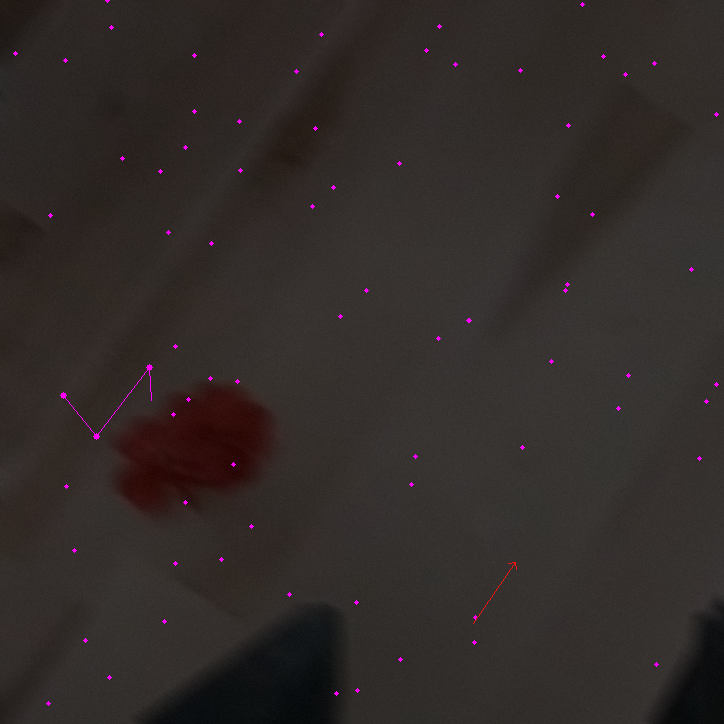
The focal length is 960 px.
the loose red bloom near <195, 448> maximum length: 55 mm
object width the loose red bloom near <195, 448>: 35 mm
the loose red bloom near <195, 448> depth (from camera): 314 mm
